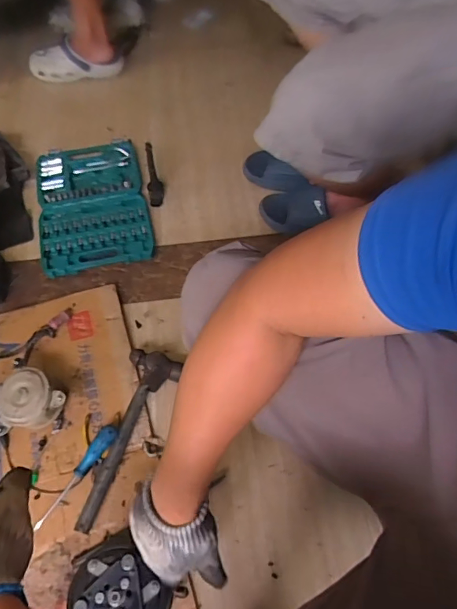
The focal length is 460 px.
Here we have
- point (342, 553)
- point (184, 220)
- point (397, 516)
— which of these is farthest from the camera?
point (184, 220)

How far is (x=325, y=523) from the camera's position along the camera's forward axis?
78.9cm

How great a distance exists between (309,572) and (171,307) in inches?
22.11

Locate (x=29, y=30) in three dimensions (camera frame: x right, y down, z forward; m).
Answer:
(-0.659, -0.910, 1.532)

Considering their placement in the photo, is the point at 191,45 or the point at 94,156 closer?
the point at 94,156

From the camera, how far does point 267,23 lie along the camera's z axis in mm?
1627

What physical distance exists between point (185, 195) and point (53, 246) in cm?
35.2

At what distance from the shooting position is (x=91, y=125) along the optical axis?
4.466 feet

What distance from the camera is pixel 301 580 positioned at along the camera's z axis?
74.1 cm

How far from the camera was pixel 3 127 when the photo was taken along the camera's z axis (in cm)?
136.8

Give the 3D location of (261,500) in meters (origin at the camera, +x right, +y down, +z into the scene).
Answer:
(0.059, 0.345, 0.814)

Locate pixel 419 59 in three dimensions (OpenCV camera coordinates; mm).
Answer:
(222, -285, 537)

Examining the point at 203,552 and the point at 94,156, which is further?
the point at 94,156

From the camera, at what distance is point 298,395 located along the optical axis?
0.507 meters

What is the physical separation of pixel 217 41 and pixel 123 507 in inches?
63.60

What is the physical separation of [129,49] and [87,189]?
812 mm

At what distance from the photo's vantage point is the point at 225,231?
116.1cm

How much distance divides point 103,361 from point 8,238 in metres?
0.428

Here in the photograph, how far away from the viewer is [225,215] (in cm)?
118.2

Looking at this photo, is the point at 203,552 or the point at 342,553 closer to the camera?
the point at 203,552

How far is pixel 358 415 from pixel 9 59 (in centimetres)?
168.9

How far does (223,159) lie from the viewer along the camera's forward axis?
4.194ft

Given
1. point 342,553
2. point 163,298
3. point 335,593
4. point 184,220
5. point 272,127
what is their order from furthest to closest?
point 184,220 > point 163,298 > point 342,553 > point 272,127 > point 335,593
